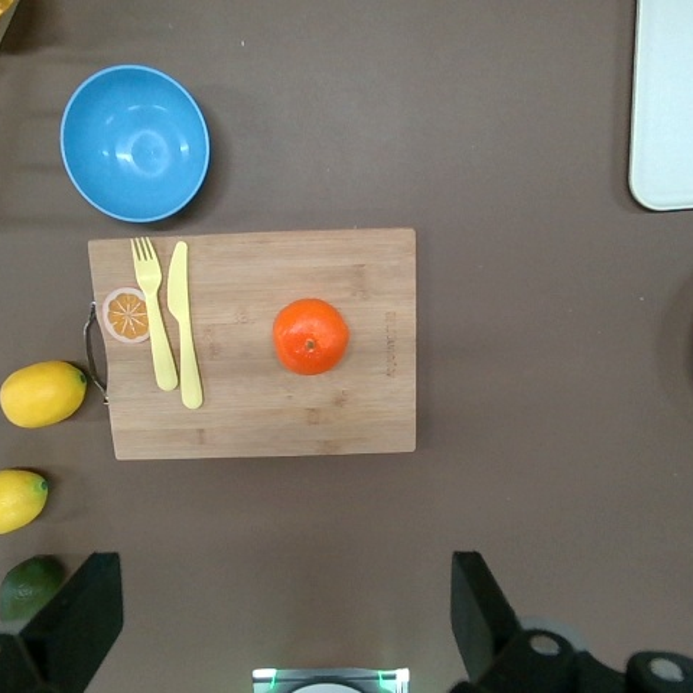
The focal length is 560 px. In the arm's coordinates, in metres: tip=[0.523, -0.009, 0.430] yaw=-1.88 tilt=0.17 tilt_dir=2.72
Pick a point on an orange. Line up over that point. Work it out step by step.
Orange: at (311, 331)
Going straight down, the gripper lands at: (320, 317)
Error right in the image ≈ -0.008 m
Error up in the image ≈ -0.012 m
Image right, in the arm's axes = (cos(yaw), sin(yaw)) = (cos(-1.88), sin(-1.88)) = (-0.304, -0.953)
Image up, in the arm's axes = (-sin(yaw), cos(yaw)) = (0.953, -0.304)
Move = error right × image right + error up × image up = -0.008 × (-0.304, -0.953) + (-0.012) × (0.953, -0.304) = (-0.009, 0.011) m
Goal = tip + move = (0.523, -0.009) + (-0.009, 0.011) = (0.514, 0.002) m
Distance to move = √((-0.009)² + 0.011²) = 0.014 m
Lined up already (within 0.02 m)? 0.014 < 0.02, so yes
